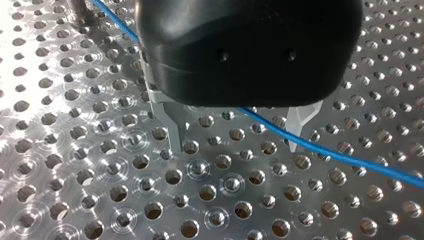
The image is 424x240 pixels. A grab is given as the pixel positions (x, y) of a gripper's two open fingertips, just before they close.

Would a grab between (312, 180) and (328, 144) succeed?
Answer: Yes

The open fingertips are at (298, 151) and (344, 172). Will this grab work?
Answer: No

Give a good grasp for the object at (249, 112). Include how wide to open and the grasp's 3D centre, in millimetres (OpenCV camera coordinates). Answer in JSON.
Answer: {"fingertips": [[316, 187], [320, 136]], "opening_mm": 32, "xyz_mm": [56, 17, 166]}

